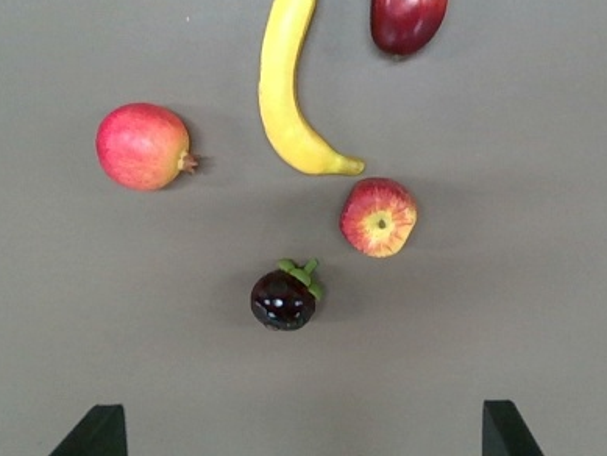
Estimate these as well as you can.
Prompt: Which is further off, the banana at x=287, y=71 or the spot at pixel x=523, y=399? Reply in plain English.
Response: That's the spot at pixel x=523, y=399.

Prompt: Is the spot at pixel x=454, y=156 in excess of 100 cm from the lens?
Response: No

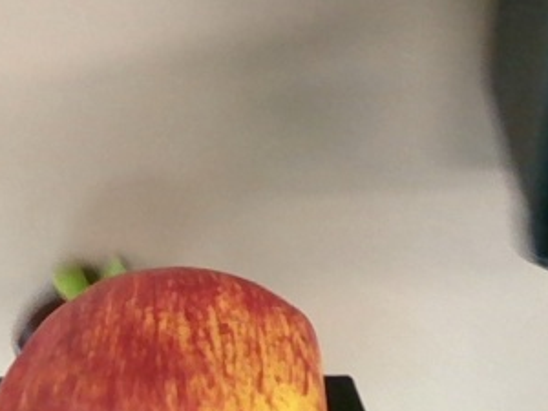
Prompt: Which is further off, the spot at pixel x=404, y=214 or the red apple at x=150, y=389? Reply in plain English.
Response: That's the spot at pixel x=404, y=214.

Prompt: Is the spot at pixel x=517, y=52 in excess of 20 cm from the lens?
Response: Yes

